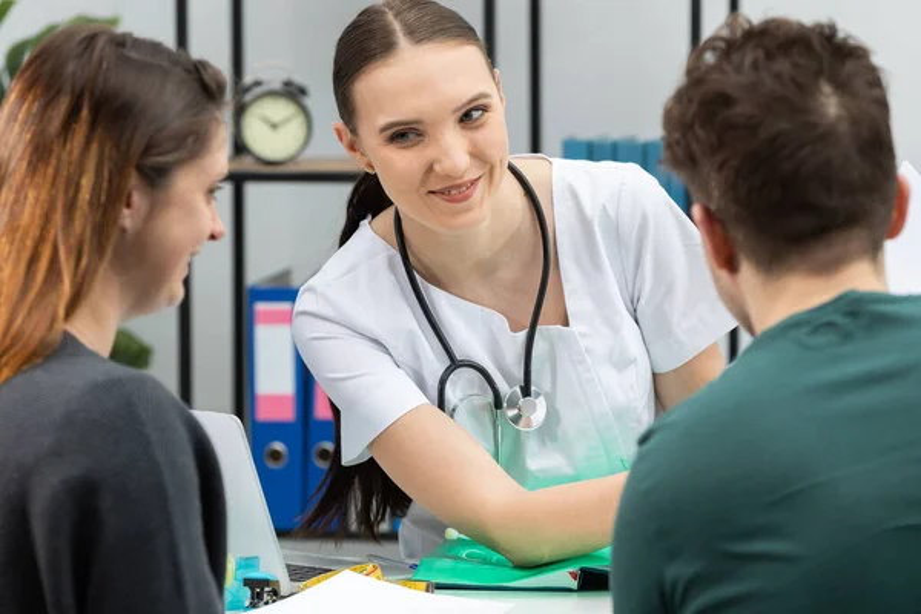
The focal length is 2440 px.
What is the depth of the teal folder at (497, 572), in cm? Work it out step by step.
Edge pixels: (417, 563), (606, 578)
Physical size parallel to the image plane ~ 21.0 cm
Apparent size = sqrt((606 - 417)**2 + (578 - 563)**2) = 190 px
Distance = focal length * physical size / apparent size = 2440 * 21.0 / 190 = 269.7 cm
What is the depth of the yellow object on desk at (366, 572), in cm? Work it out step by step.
Edge pixels: (299, 585), (433, 586)
Physical size parallel to the image plane ~ 14.7 cm
Apparent size = sqrt((433 - 299)**2 + (586 - 585)**2) = 134 px
Distance = focal length * physical size / apparent size = 2440 * 14.7 / 134 = 267.7 cm
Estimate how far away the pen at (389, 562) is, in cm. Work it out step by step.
Edge pixels: (366, 556), (417, 567)
Physical size parallel to the image plane ~ 6.0 cm
Apparent size = sqrt((417 - 366)**2 + (567 - 556)**2) = 52 px
Distance = focal length * physical size / apparent size = 2440 * 6.0 / 52 = 281.5 cm
